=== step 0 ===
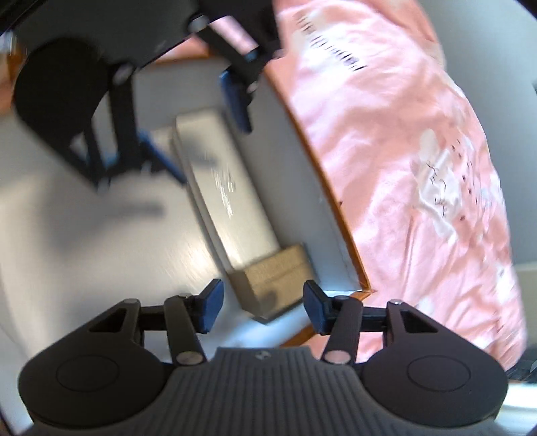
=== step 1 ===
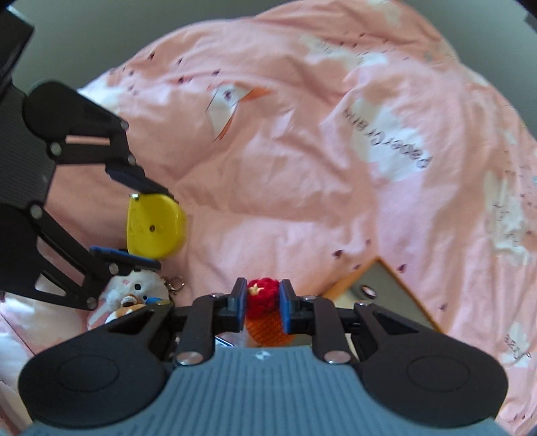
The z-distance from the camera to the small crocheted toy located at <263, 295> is thirteen centimetres.
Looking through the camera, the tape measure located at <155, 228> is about seventeen centimetres away.
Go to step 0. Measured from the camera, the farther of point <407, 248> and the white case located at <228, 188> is point <407, 248>.
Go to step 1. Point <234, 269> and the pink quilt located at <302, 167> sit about seventeen centimetres from each other.
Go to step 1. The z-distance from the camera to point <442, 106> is thirty-four centimetres.
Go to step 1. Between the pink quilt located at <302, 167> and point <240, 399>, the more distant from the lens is the pink quilt located at <302, 167>.
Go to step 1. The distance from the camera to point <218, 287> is twenty-nine centimetres.
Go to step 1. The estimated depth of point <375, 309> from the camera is eight centimetres.
